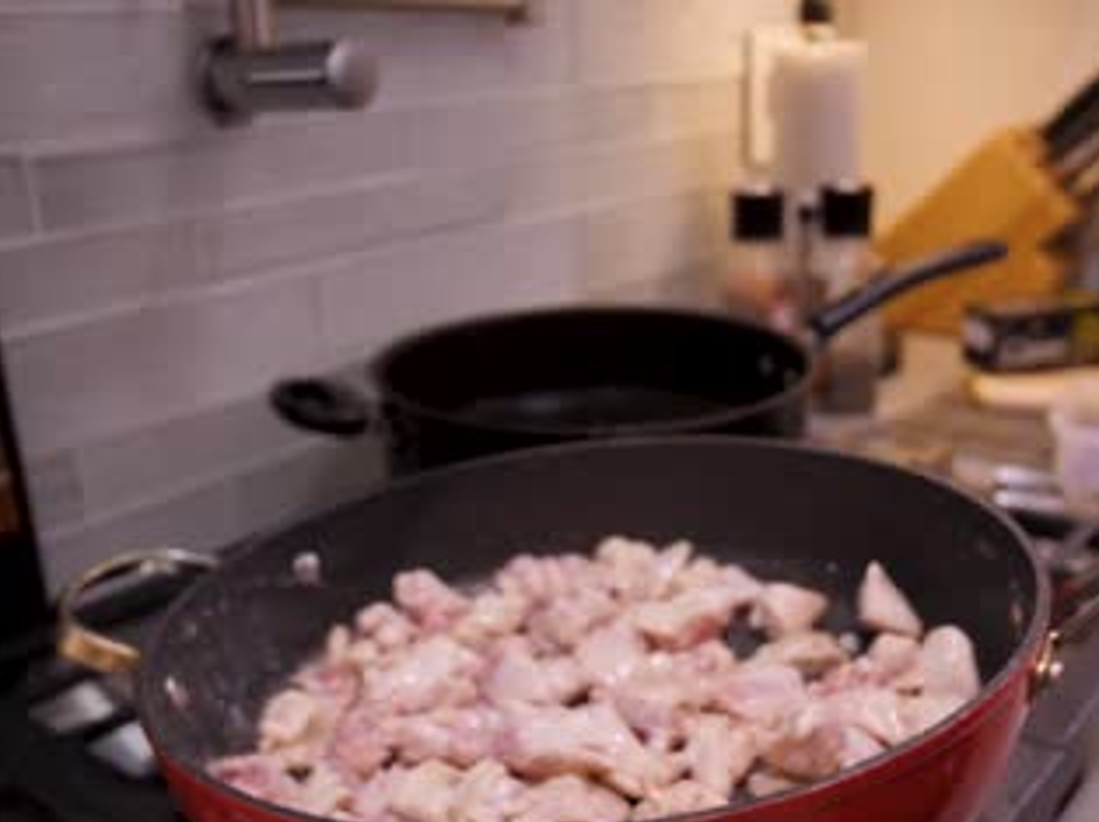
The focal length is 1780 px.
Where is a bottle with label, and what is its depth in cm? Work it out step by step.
Location: (838, 281)
Opposite edges: (845, 187), (852, 411)
Apparent size = sqrt((852 - 845)**2 + (411 - 187)**2) = 224 px
Real size ~ 13.4 cm
Depth = focal length * real size / apparent size = 1780 * 13.4 / 224 = 106.5 cm
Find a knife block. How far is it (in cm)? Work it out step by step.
Location: (985, 211)
Opposite edges: (894, 327), (1044, 166)
Apparent size = sqrt((1044 - 894)**2 + (327 - 166)**2) = 220 px
Real size ~ 14.4 cm
Depth = focal length * real size / apparent size = 1780 * 14.4 / 220 = 116.5 cm
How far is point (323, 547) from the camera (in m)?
0.74
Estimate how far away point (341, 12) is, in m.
0.85
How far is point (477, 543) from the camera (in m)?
0.79
